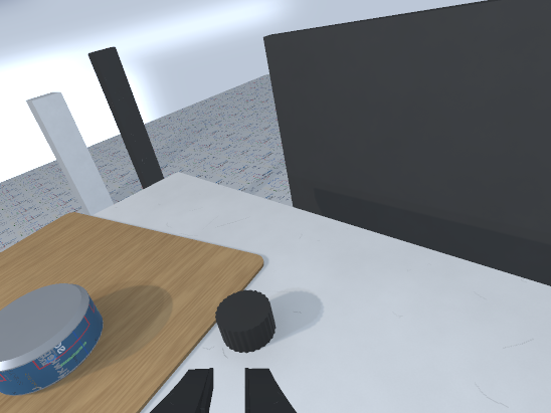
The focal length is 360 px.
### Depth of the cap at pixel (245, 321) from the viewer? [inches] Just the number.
9.4

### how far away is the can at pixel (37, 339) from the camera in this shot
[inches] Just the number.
9.1

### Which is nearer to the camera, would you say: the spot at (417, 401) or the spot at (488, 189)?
spot at (417, 401)

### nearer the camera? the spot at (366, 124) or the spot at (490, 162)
spot at (490, 162)

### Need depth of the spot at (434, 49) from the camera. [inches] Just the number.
18.5

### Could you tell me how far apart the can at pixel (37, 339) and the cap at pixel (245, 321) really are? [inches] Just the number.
5.7

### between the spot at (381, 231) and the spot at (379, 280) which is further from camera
spot at (381, 231)

